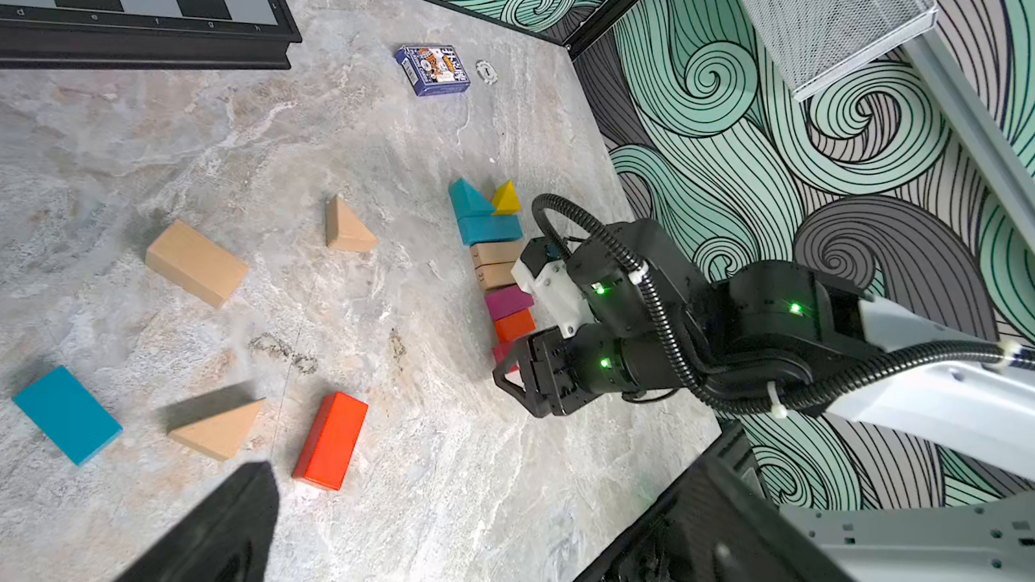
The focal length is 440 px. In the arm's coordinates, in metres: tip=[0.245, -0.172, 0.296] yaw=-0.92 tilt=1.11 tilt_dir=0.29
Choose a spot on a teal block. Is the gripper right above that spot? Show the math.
Teal block: pixel (59, 405)
Spot straight below the gripper: (232, 496)
Offset right in the image ≈ -0.105 m
Offset up in the image ≈ 0.041 m
Image right, in the arm's axes = (cos(yaw), sin(yaw)) = (cos(-0.92), sin(-0.92)) = (0.606, -0.796)
Image up, in the arm's axes = (-sin(yaw), cos(yaw)) = (0.796, 0.606)
Move = offset right * image right + offset up * image up = -0.105 * (0.606, -0.796) + 0.041 * (0.796, 0.606) = (-0.031, 0.108) m
Target = tip + move = (0.245, -0.172) + (-0.031, 0.108) = (0.214, -0.064) m
Length of the move = sqrt((-0.031)^2 + 0.108^2) = 0.112 m
Lined up (within 0.02 m)? 0.112 >= 0.02, so no
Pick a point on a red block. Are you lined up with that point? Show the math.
Red block: pixel (323, 464)
Spot straight below the gripper: (232, 496)
Offset right in the image ≈ 0.050 m
Offset up in the image ≈ 0.018 m
Image right, in the arm's axes = (cos(yaw), sin(yaw)) = (cos(-0.92), sin(-0.92)) = (0.606, -0.796)
Image up, in the arm's axes = (-sin(yaw), cos(yaw)) = (0.796, 0.606)
Move = offset right * image right + offset up * image up = 0.050 * (0.606, -0.796) + 0.018 * (0.796, 0.606) = (0.045, -0.029) m
Target = tip + move = (0.245, -0.172) + (0.045, -0.029) = (0.290, -0.201) m
Length of the move = sqrt(0.045^2 + (-0.029)^2) = 0.054 m
Lined up (within 0.02 m)? 0.054 >= 0.02, so no
